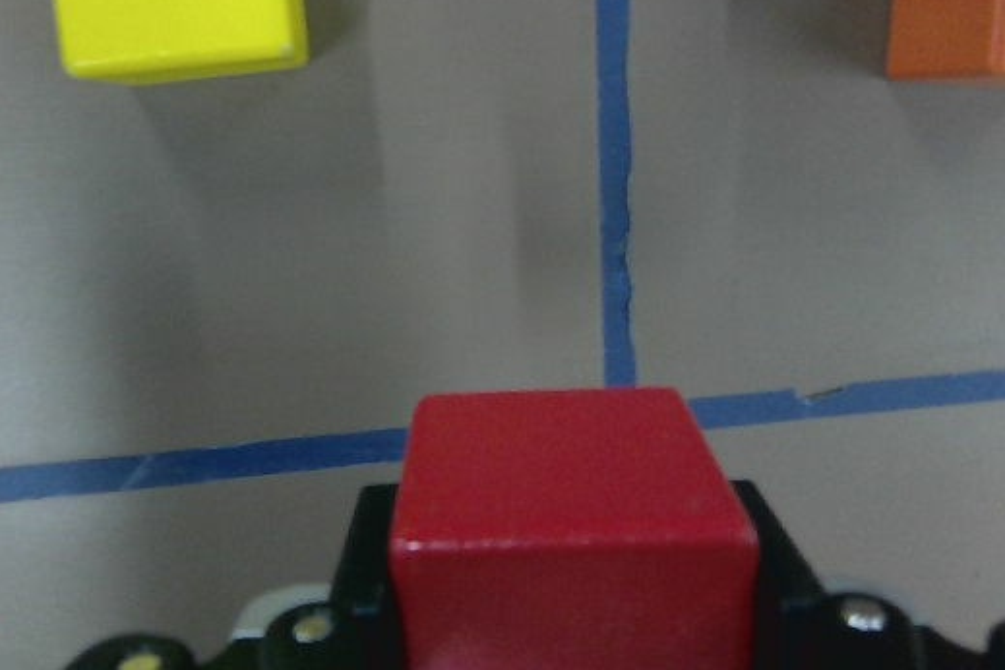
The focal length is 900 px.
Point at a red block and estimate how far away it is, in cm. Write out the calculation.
Pixel: (572, 533)
Endpoints: (394, 529), (752, 529)
Size in the image = 752 − 394 = 358 px
Physical size ≈ 5.1 cm
Depth = focal length × physical size / size in the image = 900 × 5.1 / 358 = 12.8 cm
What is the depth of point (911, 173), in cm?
27.1
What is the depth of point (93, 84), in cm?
24.2
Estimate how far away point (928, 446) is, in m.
0.279
